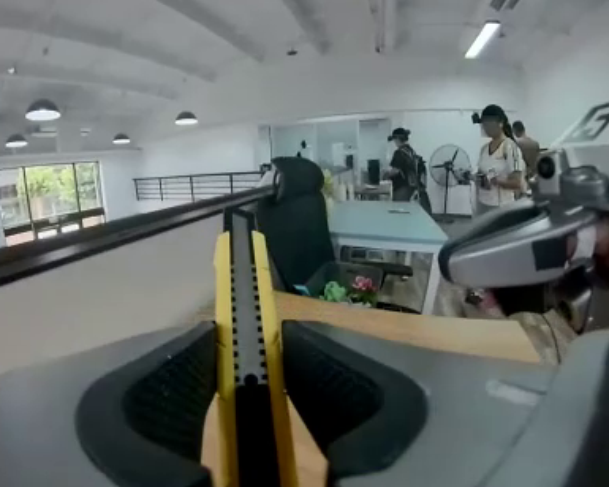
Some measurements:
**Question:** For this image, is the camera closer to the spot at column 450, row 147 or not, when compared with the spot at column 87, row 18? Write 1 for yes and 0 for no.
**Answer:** 0

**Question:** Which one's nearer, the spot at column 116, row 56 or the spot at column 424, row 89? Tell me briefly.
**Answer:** The spot at column 116, row 56 is the nearer one.

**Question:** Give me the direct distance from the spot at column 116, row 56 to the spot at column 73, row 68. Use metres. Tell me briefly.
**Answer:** Somewhere around 1.02 m.

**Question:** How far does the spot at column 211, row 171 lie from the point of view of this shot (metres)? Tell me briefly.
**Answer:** I'd estimate 5.92 m.

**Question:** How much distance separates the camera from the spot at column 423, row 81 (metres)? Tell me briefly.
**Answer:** The depth is 4.10 m.

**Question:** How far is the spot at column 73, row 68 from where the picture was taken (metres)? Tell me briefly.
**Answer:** I'd estimate 2.52 m.

